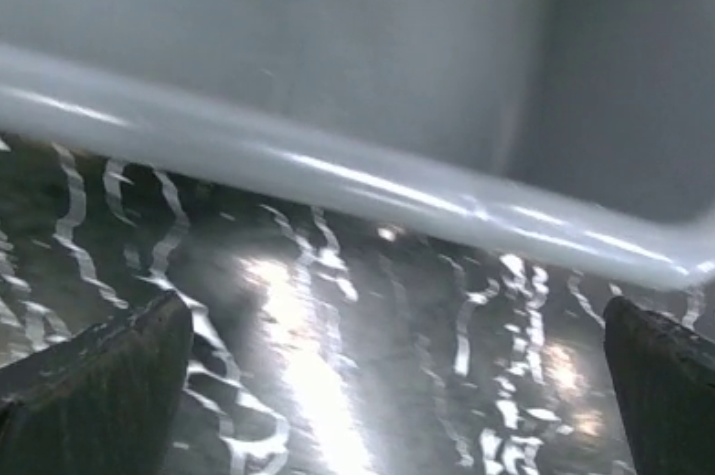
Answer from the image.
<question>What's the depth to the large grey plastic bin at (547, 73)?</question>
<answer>About 14.3 inches</answer>
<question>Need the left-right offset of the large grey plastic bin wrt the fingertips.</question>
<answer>Right by 2.8 inches</answer>
